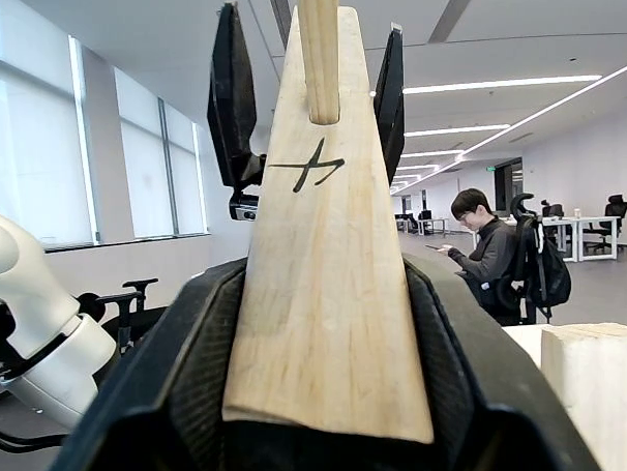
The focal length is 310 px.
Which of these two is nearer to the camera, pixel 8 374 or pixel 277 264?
pixel 277 264

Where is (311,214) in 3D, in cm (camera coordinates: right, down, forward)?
(0.0, -0.6, 9.3)

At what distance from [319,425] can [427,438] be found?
21 mm

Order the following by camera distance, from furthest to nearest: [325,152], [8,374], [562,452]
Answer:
1. [8,374]
2. [325,152]
3. [562,452]

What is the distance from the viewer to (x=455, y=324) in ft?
0.199

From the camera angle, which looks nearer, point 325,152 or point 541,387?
point 541,387

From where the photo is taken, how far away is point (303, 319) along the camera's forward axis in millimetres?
75

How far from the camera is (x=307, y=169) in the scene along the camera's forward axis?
104 mm

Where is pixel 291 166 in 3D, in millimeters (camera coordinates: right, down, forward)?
(-7, -23, 106)

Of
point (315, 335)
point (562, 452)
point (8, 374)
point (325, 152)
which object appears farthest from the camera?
point (8, 374)

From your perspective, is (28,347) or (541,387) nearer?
(541,387)

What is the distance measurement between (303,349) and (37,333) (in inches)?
11.59

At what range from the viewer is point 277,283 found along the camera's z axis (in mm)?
82

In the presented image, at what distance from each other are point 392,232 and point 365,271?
1.7 centimetres

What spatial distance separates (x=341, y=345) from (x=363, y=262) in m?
0.023

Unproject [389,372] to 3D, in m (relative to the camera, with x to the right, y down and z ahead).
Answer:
(0.016, 0.030, 0.067)

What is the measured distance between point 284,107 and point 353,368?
100 millimetres

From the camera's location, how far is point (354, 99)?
0.125 m

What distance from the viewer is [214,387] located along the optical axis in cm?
6.5

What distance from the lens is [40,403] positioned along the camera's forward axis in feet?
0.848

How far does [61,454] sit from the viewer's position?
0.052 meters

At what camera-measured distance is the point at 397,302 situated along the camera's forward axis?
7.6 centimetres

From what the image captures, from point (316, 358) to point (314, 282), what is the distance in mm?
19
